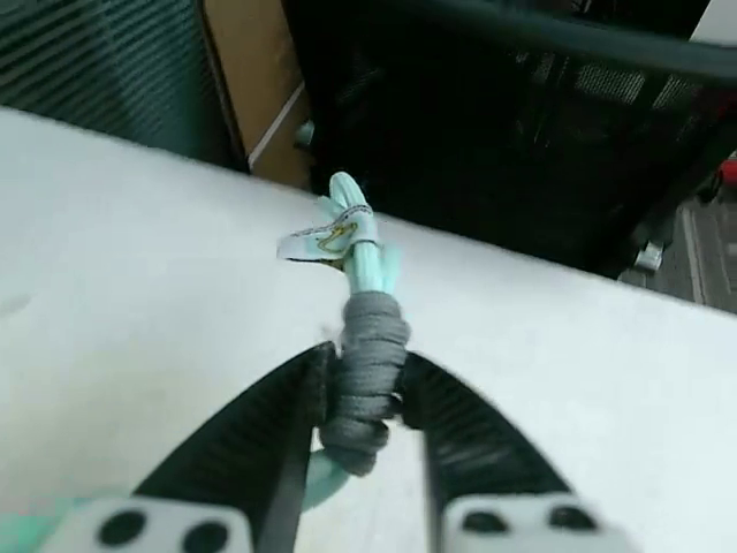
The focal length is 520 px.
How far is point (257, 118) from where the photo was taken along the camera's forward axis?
130.2cm

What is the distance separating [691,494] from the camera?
0.340 m

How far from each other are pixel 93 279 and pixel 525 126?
0.410m

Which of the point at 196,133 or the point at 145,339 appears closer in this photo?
the point at 145,339

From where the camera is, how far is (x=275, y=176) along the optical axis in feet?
4.750

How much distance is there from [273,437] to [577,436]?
1.033 ft

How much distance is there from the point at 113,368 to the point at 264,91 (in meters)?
1.097

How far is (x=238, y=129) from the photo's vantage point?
122.2 cm

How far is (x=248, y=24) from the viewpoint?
47.36 inches

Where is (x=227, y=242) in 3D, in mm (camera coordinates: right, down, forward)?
(-133, -30, 452)

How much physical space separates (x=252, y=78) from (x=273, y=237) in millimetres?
930

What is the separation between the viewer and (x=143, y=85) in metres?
1.070

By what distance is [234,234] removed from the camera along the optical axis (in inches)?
18.07

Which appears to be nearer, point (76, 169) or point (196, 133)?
point (76, 169)

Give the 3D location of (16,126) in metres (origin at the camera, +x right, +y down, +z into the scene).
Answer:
(-0.372, -0.155, 0.532)

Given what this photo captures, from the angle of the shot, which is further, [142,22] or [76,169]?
[142,22]

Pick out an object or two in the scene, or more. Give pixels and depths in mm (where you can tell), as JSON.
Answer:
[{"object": "grey wrapping", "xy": [365, 345], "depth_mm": 138}, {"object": "small tag", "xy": [323, 239]}]

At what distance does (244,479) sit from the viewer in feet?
0.287
